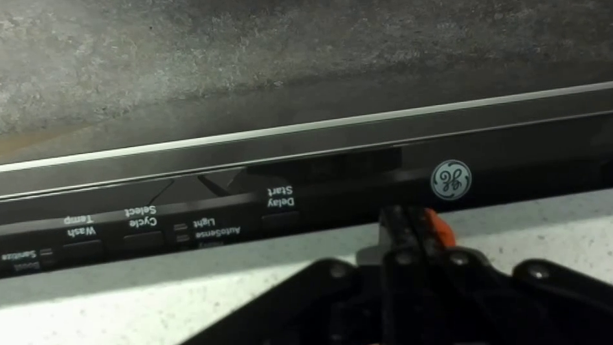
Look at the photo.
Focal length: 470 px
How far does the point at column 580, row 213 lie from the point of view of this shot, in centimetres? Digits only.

18.9

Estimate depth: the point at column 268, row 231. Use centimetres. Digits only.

24.0

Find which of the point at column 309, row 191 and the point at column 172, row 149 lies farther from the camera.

point at column 172, row 149

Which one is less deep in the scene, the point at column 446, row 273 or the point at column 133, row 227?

point at column 446, row 273

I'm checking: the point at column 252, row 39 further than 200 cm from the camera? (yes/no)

no

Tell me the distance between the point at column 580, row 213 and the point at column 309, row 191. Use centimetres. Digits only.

11.8

